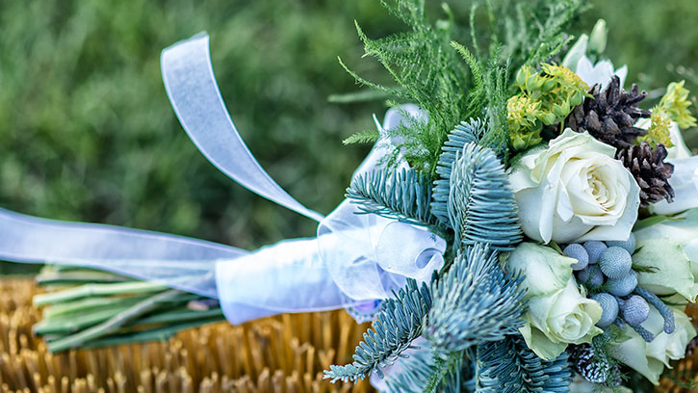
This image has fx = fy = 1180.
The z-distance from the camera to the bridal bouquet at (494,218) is 0.48m.
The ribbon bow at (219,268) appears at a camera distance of 0.63m.
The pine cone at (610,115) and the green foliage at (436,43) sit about 0.08m from each other.
